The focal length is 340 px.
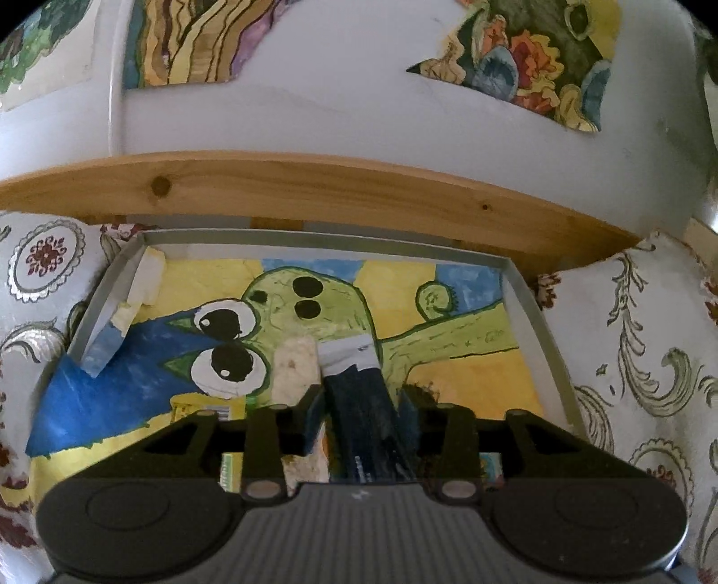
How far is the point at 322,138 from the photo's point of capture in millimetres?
283

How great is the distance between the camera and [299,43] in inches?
8.80

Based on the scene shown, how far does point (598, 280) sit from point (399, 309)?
0.179 m

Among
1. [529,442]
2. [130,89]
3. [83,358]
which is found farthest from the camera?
[130,89]

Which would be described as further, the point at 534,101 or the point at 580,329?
the point at 534,101

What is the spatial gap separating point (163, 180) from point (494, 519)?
300 millimetres

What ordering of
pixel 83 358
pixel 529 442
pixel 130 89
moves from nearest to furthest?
pixel 529 442, pixel 83 358, pixel 130 89

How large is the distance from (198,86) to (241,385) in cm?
27.5

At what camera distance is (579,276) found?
25.0cm

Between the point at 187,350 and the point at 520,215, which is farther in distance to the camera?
the point at 520,215

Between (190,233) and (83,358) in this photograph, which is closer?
(83,358)

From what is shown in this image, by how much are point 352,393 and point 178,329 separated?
141mm

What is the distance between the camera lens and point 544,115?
0.890 ft

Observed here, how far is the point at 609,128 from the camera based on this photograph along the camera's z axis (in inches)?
10.70

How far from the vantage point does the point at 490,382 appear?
0.233m

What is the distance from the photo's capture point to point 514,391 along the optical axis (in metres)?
0.229

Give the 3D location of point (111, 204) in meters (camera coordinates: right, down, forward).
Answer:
(-0.226, -0.097, 0.226)

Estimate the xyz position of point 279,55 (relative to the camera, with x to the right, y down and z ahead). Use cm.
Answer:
(-7.5, -23.3, 22.8)

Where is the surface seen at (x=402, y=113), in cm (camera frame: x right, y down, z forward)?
(3.8, -18.8, 27.3)

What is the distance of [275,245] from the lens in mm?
271

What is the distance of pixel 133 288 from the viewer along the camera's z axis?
0.744ft

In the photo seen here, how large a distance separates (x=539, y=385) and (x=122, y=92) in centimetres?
47.4

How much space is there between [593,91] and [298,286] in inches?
15.39
